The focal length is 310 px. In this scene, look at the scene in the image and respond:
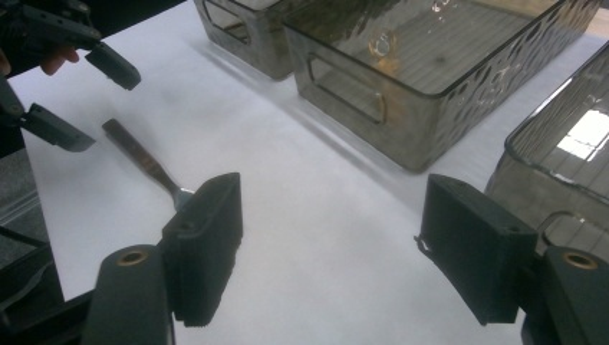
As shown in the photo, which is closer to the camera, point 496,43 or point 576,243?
point 576,243

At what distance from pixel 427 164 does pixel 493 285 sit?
0.559 feet

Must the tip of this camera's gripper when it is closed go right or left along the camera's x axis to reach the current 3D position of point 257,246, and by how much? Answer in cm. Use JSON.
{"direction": "left", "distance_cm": 4.2}

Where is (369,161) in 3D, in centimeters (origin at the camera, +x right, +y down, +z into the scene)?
(5.3, -0.9, 25.2)

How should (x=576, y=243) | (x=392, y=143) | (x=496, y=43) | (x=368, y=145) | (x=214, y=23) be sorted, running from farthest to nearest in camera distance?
(x=214, y=23) → (x=496, y=43) → (x=368, y=145) → (x=392, y=143) → (x=576, y=243)

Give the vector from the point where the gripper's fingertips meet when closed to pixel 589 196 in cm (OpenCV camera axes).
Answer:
(10.8, 0.3, 1.5)

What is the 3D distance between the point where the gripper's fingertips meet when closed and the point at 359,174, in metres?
0.14

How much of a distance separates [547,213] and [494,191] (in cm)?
2.6

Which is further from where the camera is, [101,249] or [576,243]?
[101,249]

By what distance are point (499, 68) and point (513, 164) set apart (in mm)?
96

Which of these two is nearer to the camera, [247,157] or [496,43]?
[247,157]

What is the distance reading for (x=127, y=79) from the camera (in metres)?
0.28

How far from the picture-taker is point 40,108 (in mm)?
214

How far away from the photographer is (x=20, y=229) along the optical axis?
1.09m

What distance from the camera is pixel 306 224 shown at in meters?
0.23

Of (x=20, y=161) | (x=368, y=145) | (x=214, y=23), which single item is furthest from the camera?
(x=20, y=161)

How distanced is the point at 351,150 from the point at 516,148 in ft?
0.40

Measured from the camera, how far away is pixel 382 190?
0.23 meters

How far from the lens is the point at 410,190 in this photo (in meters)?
0.23

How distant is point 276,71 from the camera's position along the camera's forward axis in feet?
1.06

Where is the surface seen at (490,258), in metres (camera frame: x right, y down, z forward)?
(0.043, 0.020, 0.071)

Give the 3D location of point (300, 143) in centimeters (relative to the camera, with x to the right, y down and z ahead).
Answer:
(-0.3, -2.6, 27.5)

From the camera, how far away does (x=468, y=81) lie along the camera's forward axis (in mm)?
188

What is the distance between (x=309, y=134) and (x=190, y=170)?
110 mm

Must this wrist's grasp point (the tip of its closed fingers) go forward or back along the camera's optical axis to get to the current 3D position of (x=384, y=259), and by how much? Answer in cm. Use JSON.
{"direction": "forward", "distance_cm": 9.0}

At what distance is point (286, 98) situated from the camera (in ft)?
1.03

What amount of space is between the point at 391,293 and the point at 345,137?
134mm
